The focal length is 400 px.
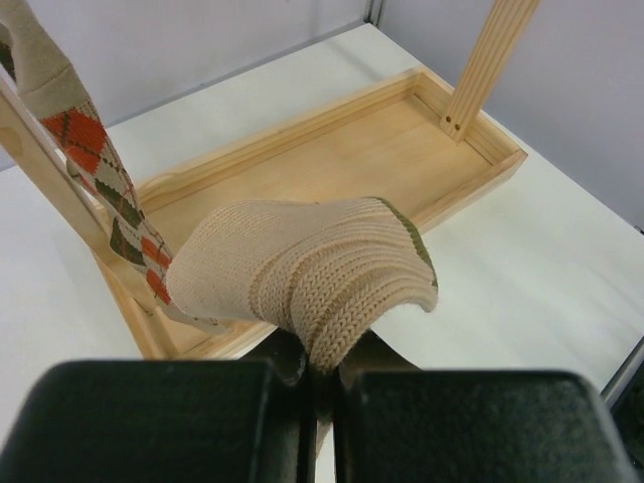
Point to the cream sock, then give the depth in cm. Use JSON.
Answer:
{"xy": [322, 278], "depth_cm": 9.5}

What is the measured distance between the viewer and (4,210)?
0.502 m

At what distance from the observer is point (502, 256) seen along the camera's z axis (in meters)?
0.546

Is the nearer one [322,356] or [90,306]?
[322,356]

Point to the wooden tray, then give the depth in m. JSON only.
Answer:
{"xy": [381, 151], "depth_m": 0.616}

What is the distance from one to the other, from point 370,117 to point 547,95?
0.298 m

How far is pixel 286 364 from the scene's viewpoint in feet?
0.264

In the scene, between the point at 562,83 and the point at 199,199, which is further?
the point at 562,83

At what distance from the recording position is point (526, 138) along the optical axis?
71.7 cm

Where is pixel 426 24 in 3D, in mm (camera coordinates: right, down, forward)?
(190, -422, 754)

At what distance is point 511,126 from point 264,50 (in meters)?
0.478

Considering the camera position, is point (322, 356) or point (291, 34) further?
point (291, 34)

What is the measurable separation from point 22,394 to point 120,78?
1.432ft

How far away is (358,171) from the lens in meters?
0.590

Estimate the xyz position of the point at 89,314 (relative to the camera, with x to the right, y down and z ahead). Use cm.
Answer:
(-27.4, 8.2, 44.8)

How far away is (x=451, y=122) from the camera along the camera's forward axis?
0.631 m

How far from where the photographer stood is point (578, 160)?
0.665 metres

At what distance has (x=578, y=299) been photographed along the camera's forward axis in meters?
0.522

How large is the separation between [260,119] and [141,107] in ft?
0.627
